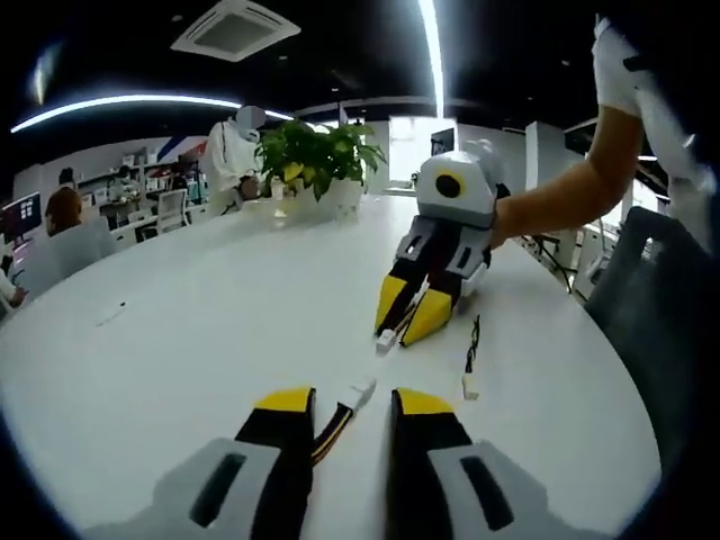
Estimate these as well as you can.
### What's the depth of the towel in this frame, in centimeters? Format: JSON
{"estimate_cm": null}

### Point to the round white table. Format: JSON
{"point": [169, 338]}

### I need to know if the point at (343,352) is closer than 30 cm to the camera. Format: JSON
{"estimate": true}

